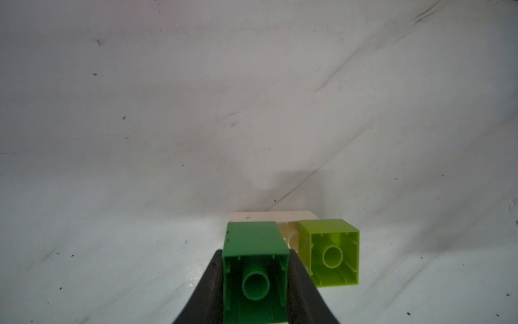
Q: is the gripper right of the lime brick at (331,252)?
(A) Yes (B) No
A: (B) No
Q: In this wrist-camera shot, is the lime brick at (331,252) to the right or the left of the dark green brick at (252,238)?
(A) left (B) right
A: (B) right
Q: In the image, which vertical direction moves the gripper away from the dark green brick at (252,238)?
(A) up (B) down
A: (B) down
